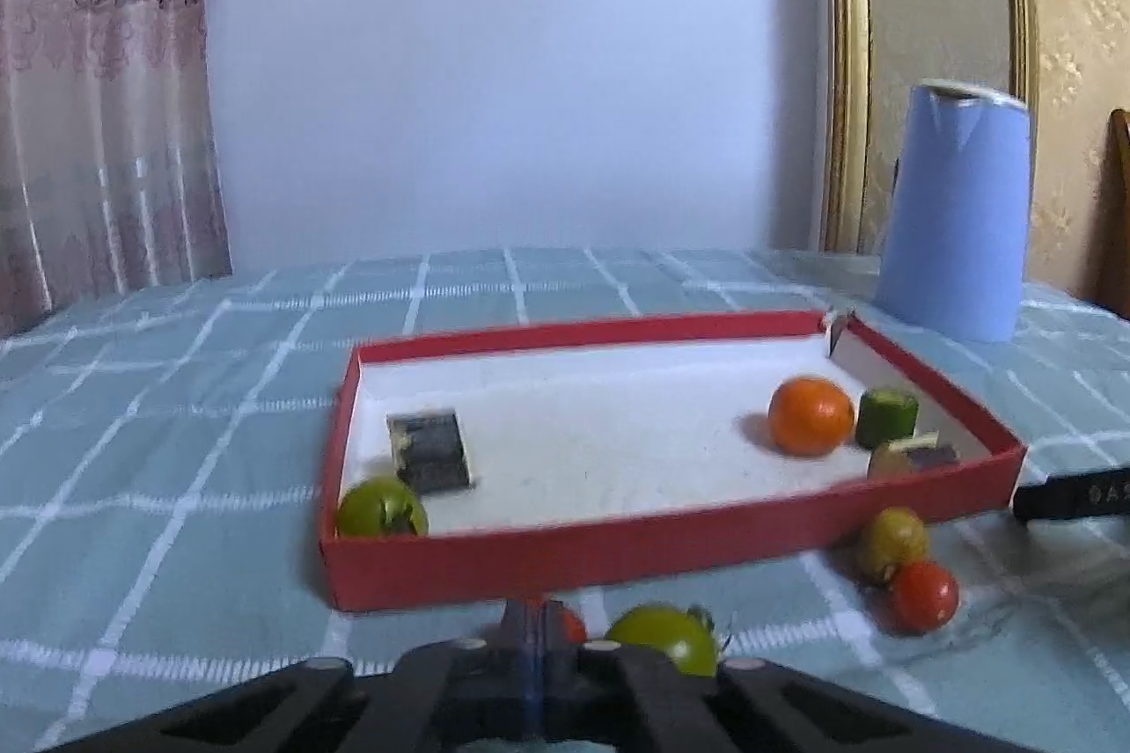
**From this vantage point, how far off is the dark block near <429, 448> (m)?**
About 0.268 metres.

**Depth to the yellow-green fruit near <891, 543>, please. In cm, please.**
About 21.8 centimetres.

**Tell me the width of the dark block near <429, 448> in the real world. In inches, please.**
About 1.2 inches.

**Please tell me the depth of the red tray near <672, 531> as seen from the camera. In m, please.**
About 0.223 metres.

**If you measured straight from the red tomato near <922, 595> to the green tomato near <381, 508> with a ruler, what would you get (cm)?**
About 19.2 centimetres.

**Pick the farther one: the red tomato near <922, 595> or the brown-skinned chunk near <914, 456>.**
The brown-skinned chunk.

